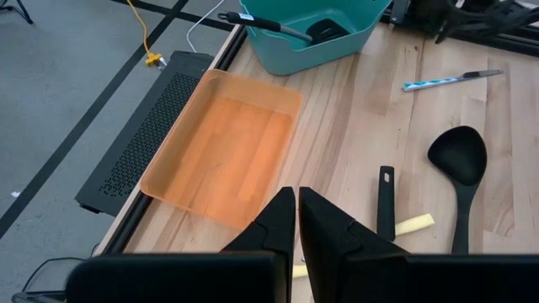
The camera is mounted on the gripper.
### Looking at this photo directly, which side of the picture is the black utensil seen at column 457, row 151 on, right or left?
[A] right
[B] left
[A] right

### To keep the black utensil seen at column 457, row 151 from colliding with the black-handled utensil seen at column 324, row 30, which sideways direction in the image should it not be moved, right or left?
[A] right
[B] left
[B] left

